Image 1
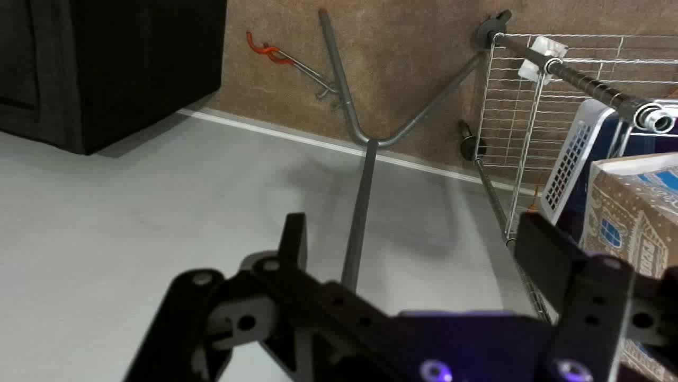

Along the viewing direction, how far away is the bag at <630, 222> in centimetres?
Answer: 39.1 cm or so.
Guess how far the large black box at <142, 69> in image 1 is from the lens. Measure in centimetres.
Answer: Maybe 100.4 cm.
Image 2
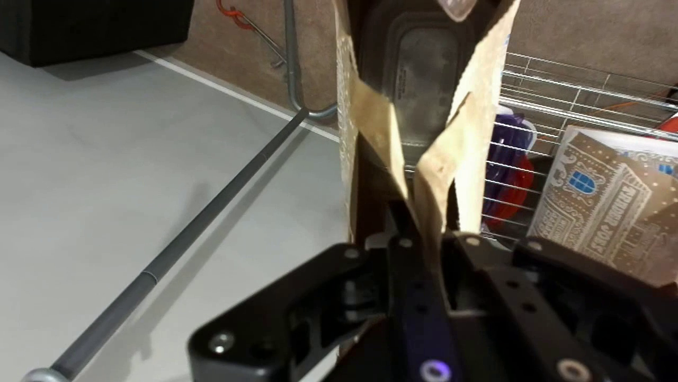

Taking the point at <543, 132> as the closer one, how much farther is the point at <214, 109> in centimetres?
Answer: Just about 62.5 cm.
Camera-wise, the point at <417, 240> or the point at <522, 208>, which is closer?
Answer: the point at <417, 240>
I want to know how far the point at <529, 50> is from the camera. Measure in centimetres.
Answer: The camera is 140.8 cm from the point at <529, 50>.
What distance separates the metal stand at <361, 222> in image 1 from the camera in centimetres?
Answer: 78.6 cm from the camera.
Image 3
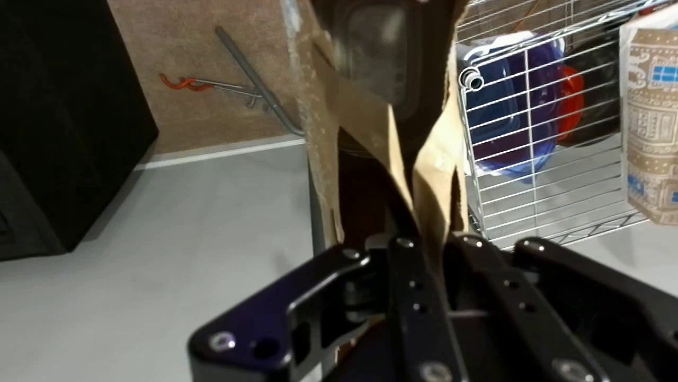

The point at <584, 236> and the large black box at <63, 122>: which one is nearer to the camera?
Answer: I'd say the point at <584, 236>.
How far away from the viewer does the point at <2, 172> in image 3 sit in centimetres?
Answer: The camera is 85.2 cm from the point at <2, 172> in image 3.
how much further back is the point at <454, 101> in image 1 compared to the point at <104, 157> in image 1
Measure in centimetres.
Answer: by 29.4 cm
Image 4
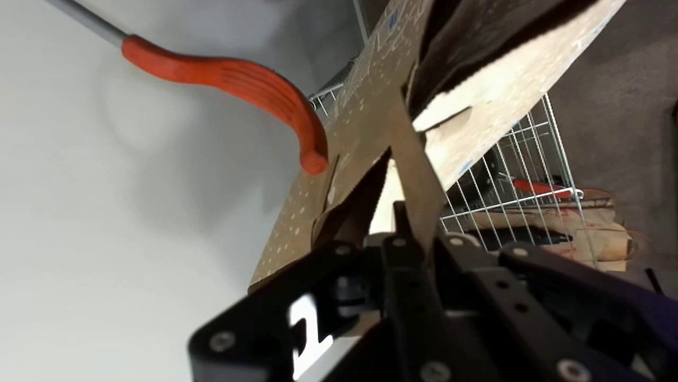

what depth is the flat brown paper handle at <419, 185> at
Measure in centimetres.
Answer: It's roughly 13.9 cm from the lens.
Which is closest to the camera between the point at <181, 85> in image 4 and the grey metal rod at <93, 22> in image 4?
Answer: Looks like the grey metal rod at <93, 22> in image 4.
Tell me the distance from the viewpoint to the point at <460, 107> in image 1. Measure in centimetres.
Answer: It's roughly 142.0 cm from the lens.
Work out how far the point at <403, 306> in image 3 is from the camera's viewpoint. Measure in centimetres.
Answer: About 9.0 cm from the camera.
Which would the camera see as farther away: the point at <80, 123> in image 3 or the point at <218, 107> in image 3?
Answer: The point at <218, 107> in image 3 lies farther out.
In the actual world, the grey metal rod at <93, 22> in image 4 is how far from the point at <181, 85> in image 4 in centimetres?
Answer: Around 14.7 cm.
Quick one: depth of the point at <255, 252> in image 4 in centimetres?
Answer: Maybe 75.9 cm.
